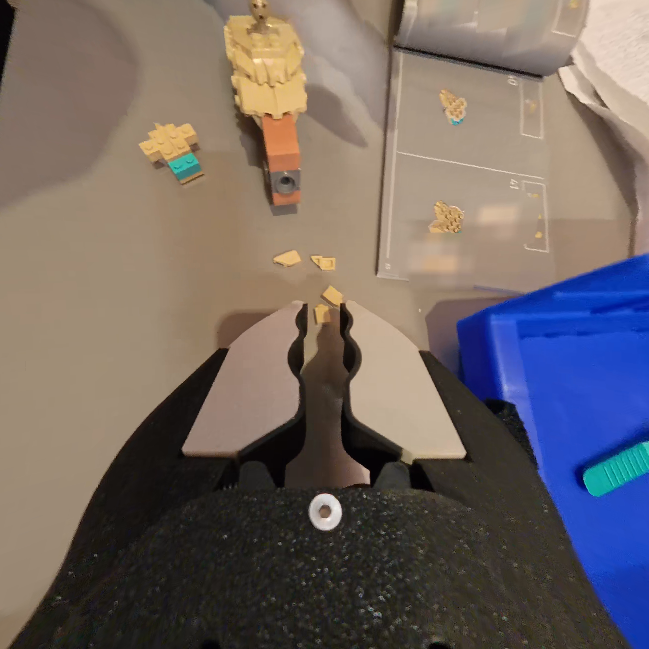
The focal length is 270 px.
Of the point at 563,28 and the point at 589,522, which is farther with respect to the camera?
the point at 563,28

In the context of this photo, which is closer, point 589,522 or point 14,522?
point 14,522

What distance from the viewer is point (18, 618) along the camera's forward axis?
127 millimetres

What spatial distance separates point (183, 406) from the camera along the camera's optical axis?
73 millimetres

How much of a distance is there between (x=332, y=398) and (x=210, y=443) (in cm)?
10.3

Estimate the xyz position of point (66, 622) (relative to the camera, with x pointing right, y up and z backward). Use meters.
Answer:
(-0.036, -0.042, -0.038)

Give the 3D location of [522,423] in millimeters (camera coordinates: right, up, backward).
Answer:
(84, -42, -116)

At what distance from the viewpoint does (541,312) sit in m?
0.125

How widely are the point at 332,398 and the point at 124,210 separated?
172mm

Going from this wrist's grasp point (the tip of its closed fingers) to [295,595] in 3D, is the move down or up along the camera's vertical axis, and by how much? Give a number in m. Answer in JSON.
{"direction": "down", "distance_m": 0.050}

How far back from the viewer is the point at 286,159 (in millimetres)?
140

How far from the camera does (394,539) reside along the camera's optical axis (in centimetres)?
4.6

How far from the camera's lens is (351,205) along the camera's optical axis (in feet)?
0.610

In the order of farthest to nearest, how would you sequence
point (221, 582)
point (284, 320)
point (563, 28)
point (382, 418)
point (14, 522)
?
point (563, 28) > point (14, 522) > point (284, 320) > point (382, 418) > point (221, 582)

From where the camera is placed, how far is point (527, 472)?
0.198 feet

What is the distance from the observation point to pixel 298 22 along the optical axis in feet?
0.688

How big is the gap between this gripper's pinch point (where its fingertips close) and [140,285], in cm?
11.1

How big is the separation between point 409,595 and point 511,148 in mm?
272

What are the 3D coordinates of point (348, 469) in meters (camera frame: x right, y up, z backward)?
(0.014, -0.082, -0.155)

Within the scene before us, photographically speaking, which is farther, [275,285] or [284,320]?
[275,285]

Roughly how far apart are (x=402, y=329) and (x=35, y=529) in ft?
0.720

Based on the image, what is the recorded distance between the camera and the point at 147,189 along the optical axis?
0.567ft

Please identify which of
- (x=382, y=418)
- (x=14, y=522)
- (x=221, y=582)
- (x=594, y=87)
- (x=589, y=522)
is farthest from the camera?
(x=594, y=87)

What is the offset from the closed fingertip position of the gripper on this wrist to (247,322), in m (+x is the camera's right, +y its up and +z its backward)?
(-0.046, -0.009, -0.020)

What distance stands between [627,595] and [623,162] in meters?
0.300

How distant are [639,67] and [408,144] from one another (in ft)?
0.632

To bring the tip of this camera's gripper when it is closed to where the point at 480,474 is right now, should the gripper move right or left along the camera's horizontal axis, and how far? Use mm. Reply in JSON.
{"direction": "right", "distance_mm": 35}
